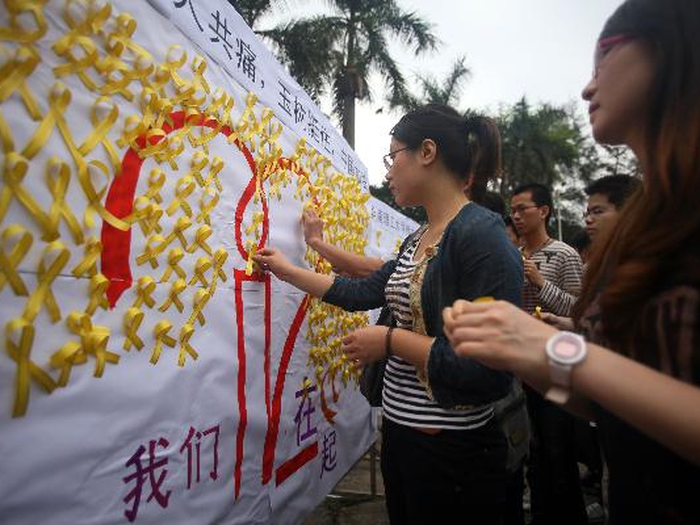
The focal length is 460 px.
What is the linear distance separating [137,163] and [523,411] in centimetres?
140

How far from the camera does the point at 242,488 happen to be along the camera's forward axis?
4.48 ft

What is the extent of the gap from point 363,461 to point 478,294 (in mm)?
2923

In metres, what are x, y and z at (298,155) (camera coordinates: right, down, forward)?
(-0.21, -0.43, 1.87)

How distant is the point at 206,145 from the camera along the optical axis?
123 centimetres

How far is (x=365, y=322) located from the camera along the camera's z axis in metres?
2.72

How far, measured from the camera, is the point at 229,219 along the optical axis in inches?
52.8

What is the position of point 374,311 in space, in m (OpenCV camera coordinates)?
(0.18, 0.35, 3.24)

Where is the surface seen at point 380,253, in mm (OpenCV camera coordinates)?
(217, -61, 3272)

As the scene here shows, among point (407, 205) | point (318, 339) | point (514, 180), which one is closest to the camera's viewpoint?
point (407, 205)

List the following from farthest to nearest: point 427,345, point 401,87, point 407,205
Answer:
point 401,87 > point 407,205 > point 427,345

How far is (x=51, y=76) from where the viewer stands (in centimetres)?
83

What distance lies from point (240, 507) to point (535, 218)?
6.52 feet

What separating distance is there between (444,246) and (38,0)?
954 mm

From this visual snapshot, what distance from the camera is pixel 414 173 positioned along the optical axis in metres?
1.40

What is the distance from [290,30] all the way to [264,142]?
10.1 m

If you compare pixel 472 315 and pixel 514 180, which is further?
pixel 514 180

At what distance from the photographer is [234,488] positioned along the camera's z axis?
133 centimetres

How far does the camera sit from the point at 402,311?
1314mm

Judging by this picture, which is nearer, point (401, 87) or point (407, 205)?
point (407, 205)

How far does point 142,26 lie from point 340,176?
144 cm

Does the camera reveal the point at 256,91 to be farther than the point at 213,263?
Yes

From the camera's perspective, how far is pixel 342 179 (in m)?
2.43
